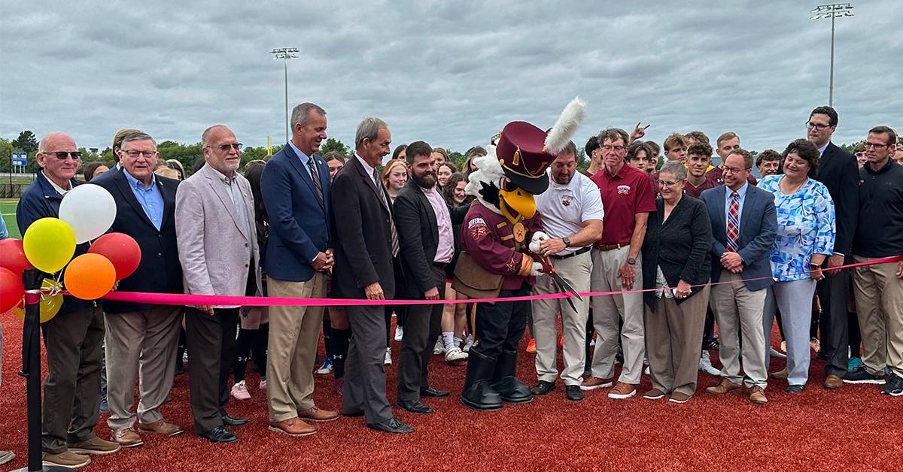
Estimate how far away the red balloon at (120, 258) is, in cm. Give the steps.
Edge pixels: (100, 236), (135, 270)
Actual size ≈ 28.8 cm
Size in the image = √((135 − 100)² + (270 − 236)²) = 49 px
Focal length ≈ 640 px
Distance = focal length × actual size ÷ size in the image = 640 × 28.8 ÷ 49 = 376.2 cm
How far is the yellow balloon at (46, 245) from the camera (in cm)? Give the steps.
Edge pixels: (50, 217), (50, 273)
Actual size ≈ 30.5 cm
Size in the image = 273 − 217 = 56 px
Distance = focal length × actual size ÷ size in the image = 640 × 30.5 ÷ 56 = 348.6 cm
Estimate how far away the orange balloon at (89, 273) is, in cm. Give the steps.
Edge pixels: (63, 276), (116, 276)
Actual size ≈ 29.0 cm
Size in the image = 116 − 63 = 53 px
Distance = focal length × actual size ÷ size in the image = 640 × 29.0 ÷ 53 = 350.2 cm
